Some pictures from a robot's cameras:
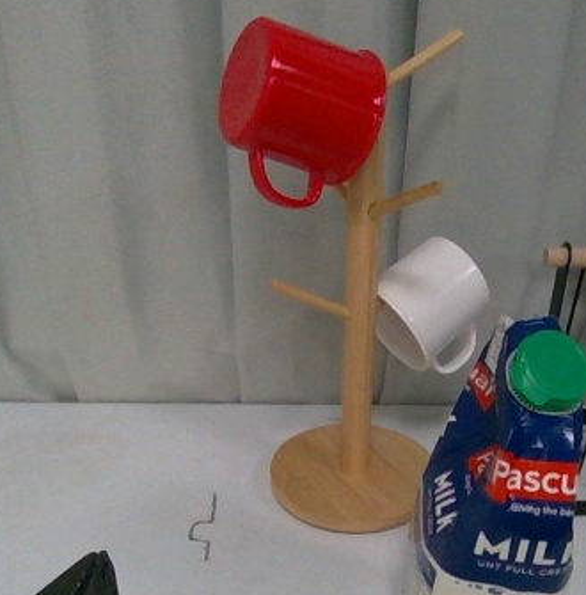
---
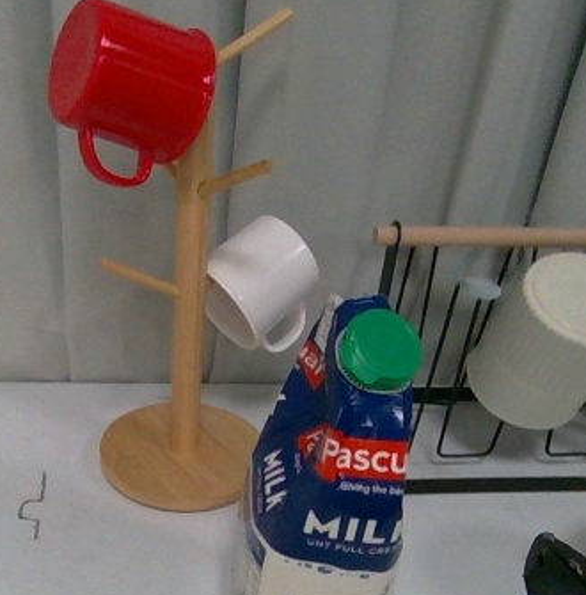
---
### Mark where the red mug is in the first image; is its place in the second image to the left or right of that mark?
left

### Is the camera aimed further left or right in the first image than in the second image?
left

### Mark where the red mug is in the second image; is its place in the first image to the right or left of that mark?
right

